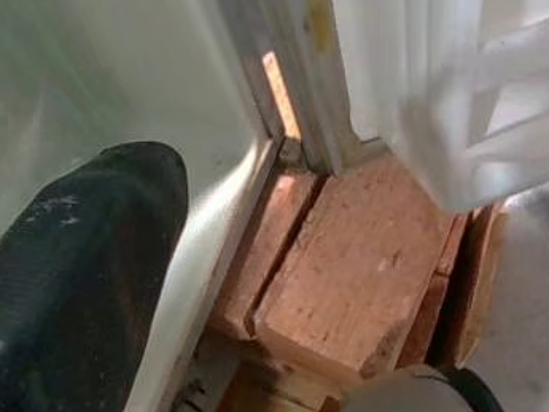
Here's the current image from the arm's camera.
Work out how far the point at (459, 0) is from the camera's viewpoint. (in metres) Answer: ~0.187 metres
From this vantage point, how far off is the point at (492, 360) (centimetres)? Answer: ~58.1 centimetres
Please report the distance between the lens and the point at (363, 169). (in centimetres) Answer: ~45.4 centimetres
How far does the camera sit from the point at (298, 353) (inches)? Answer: ~17.4 inches
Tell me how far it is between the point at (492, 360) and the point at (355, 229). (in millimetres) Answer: ~232 millimetres
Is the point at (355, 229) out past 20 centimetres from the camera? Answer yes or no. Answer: Yes
